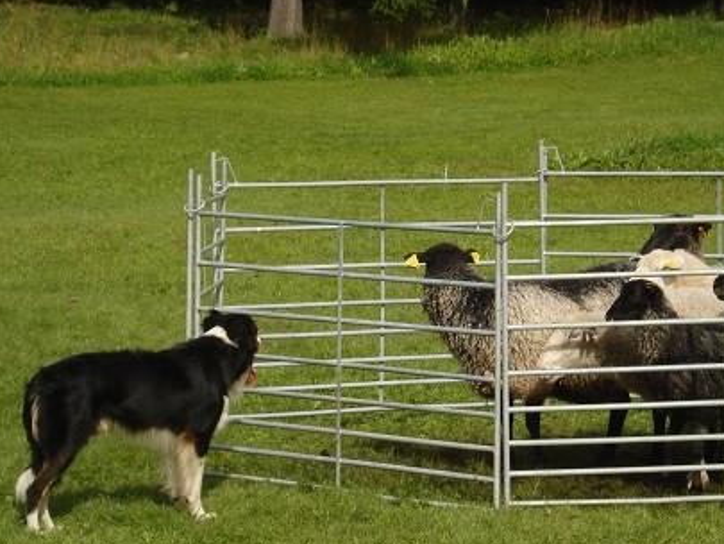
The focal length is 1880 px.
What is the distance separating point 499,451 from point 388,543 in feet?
3.31

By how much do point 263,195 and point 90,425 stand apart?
1303 centimetres

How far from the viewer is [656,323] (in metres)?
9.64

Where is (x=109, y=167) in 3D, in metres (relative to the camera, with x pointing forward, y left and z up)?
(25.46, 3.39, 1.41)

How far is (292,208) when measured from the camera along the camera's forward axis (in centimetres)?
2231

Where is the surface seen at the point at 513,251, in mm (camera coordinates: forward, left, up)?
(18959, -1537, 208)

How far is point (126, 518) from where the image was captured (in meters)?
9.72

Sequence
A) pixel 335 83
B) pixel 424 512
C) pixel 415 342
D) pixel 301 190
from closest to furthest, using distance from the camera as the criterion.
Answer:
pixel 424 512
pixel 415 342
pixel 301 190
pixel 335 83

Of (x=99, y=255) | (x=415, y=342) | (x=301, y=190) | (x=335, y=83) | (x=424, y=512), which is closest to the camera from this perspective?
(x=424, y=512)

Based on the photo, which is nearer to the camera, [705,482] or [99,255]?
[705,482]

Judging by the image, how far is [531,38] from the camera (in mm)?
37314

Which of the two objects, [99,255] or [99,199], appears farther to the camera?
[99,199]

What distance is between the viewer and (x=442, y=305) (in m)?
11.4

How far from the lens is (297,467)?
36.6ft

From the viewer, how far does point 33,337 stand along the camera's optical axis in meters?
15.2

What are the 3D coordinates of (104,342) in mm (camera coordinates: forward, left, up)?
(15031, 2048, -563)

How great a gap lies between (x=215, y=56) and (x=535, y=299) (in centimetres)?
2562

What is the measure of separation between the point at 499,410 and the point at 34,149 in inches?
702

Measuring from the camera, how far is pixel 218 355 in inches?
392

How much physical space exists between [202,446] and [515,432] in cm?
295

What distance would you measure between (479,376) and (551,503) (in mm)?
768

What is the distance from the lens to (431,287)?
11.5 m
